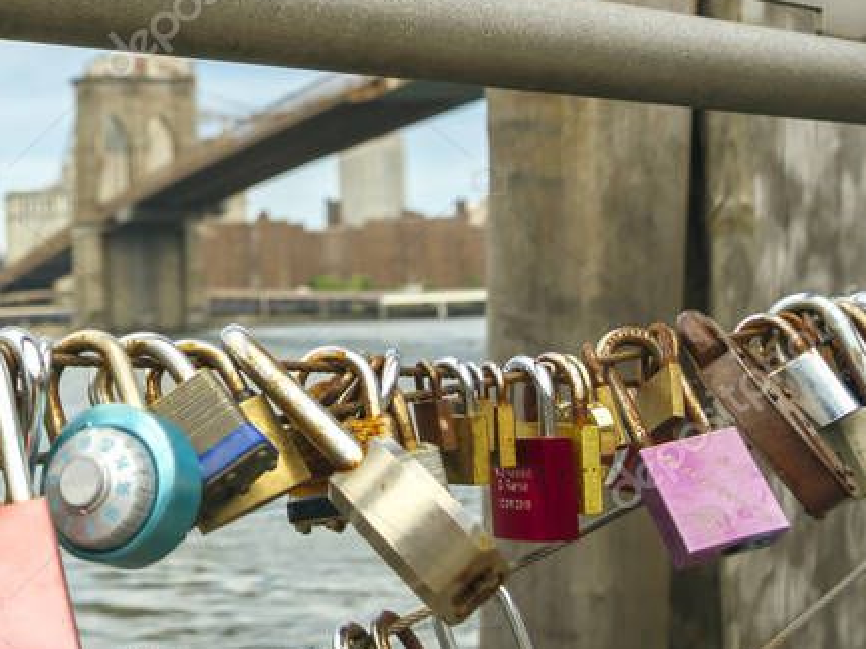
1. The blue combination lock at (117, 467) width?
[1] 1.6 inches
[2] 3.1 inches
1
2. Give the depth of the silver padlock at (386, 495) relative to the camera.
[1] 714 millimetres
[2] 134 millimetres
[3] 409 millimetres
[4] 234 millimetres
1
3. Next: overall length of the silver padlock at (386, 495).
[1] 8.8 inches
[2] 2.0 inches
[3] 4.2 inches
3
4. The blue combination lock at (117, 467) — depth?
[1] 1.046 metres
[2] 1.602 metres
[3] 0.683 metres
3
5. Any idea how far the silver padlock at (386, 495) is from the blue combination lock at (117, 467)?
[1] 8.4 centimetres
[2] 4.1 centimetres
1
